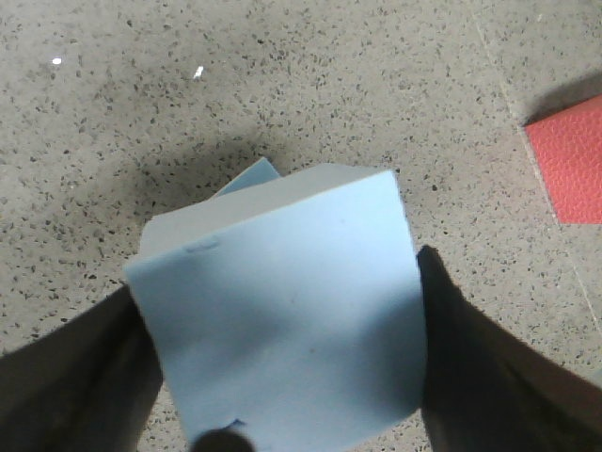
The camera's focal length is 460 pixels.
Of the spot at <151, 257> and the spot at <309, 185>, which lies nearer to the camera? spot at <151, 257>
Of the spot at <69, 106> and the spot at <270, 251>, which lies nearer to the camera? spot at <270, 251>
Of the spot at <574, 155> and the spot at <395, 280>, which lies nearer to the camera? spot at <395, 280>
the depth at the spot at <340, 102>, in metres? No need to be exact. 0.24
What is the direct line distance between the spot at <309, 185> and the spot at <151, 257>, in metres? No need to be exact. 0.04
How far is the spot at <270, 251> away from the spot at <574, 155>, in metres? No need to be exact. 0.21
